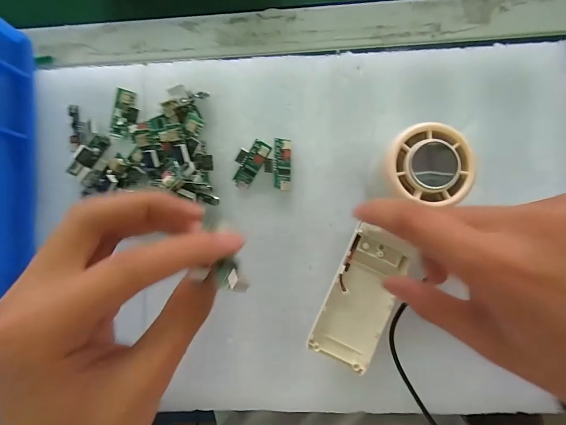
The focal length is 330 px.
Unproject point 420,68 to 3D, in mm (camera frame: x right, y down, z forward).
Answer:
(108, -112, 256)

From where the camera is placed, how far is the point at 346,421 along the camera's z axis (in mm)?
277

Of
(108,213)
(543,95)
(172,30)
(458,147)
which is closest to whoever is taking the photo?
(108,213)

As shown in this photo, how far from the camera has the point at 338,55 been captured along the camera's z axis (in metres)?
0.261

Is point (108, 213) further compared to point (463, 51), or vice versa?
point (463, 51)

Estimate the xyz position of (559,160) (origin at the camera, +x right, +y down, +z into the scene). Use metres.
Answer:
(0.210, -0.040, 0.250)

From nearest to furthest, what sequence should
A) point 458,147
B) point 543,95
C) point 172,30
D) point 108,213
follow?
1. point 108,213
2. point 458,147
3. point 543,95
4. point 172,30

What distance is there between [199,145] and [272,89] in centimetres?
7.3

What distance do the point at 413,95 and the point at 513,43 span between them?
0.086m

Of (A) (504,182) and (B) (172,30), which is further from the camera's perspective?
(B) (172,30)

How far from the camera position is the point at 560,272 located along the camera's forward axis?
108 mm

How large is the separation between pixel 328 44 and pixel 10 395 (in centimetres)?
31.1

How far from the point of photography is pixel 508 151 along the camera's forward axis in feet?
0.835

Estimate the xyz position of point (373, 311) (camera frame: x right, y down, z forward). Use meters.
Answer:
(0.061, 0.067, 0.224)

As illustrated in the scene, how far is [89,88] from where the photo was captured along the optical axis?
25.8cm

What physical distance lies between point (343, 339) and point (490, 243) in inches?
5.16

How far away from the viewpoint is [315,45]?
0.293m

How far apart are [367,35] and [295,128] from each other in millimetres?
117

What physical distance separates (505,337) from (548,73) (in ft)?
0.754

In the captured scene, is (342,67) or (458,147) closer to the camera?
(458,147)

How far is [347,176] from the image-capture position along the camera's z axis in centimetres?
25.2

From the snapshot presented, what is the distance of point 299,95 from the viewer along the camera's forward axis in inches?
10.22

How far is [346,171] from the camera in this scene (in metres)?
0.253
